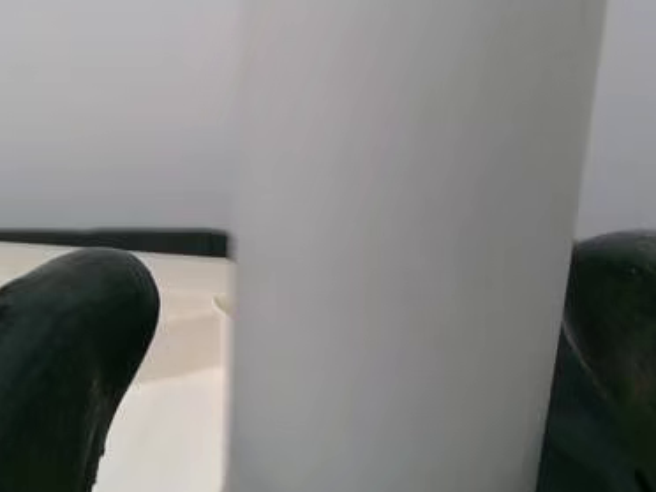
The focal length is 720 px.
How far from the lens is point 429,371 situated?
3.03 inches

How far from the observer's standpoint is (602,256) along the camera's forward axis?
0.294 feet

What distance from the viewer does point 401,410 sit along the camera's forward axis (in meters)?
0.078

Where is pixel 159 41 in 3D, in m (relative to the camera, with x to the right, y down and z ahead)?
(-0.113, -0.137, 0.465)

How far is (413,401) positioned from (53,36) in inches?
18.23

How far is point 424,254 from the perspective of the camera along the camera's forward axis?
74mm

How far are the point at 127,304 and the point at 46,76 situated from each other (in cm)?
44.2

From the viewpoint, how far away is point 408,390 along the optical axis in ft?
0.253

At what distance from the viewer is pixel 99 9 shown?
461mm

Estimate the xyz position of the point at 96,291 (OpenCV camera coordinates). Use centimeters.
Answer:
(-2.7, 0.5, 8.2)

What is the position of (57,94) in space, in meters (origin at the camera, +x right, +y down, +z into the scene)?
(-0.187, -0.104, 0.478)

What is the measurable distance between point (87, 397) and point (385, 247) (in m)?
0.033

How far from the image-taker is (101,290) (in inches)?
3.27

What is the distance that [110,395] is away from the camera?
7.9 cm

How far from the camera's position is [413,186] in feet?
0.236

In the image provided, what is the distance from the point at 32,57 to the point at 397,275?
1.539 feet

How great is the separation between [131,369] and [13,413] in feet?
0.086
